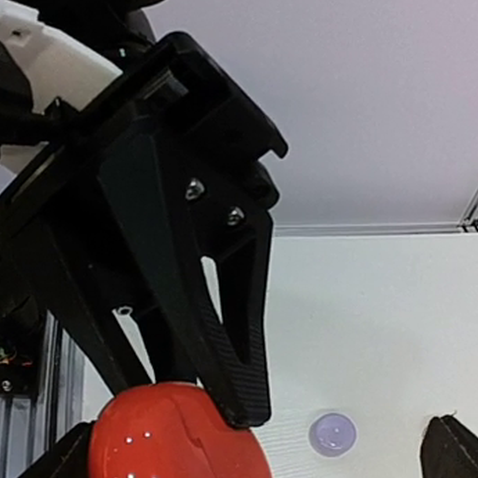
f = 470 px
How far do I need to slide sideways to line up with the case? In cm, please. left by 1.6cm
